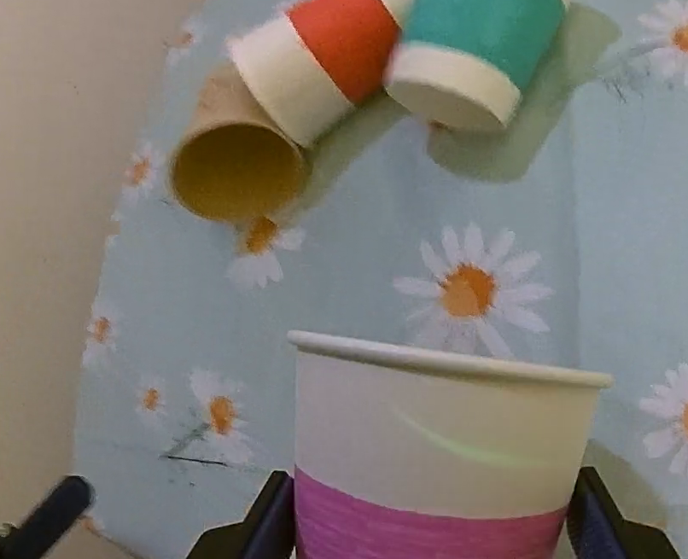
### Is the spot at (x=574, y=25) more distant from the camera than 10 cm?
yes

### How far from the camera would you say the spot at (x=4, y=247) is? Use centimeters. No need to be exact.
60 cm

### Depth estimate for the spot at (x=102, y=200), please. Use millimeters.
729 mm

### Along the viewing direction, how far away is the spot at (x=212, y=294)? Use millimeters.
305 mm

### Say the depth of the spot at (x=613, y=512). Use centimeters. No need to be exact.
8 cm

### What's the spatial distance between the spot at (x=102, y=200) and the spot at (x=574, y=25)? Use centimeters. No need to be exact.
70 cm

